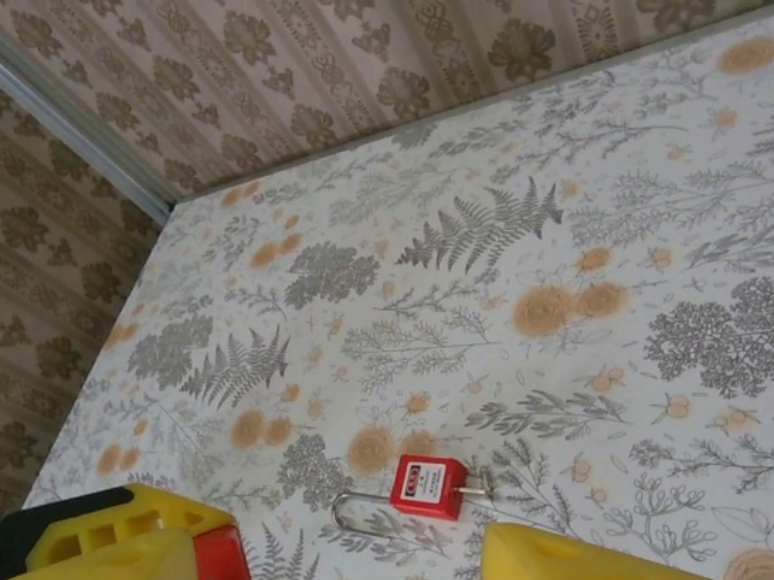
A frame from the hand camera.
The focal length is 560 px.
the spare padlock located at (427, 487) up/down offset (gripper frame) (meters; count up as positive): -0.180
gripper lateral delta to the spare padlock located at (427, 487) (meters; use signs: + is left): -0.066
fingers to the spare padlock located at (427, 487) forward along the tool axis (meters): 0.232
